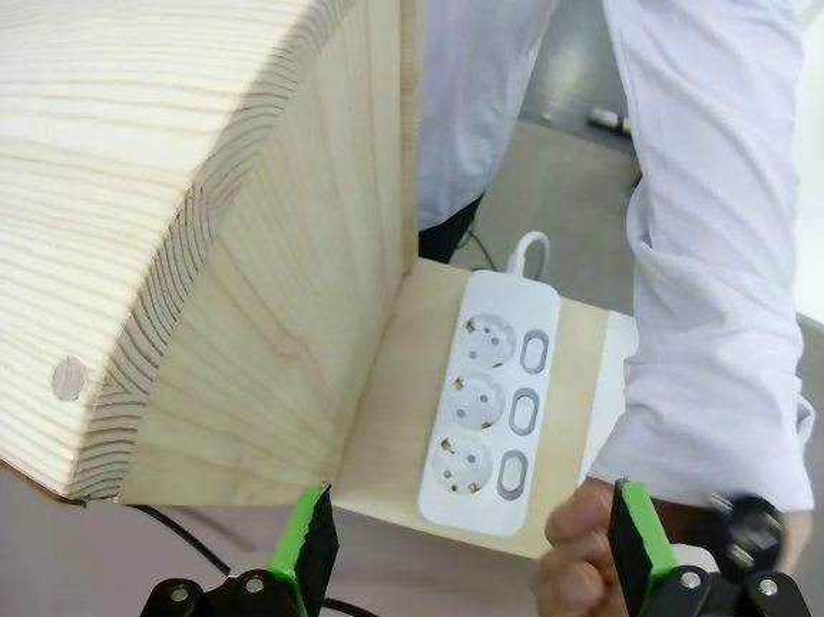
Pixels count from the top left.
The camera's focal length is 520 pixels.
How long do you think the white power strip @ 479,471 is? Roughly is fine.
approximately 175 mm
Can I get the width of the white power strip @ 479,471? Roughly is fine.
approximately 68 mm
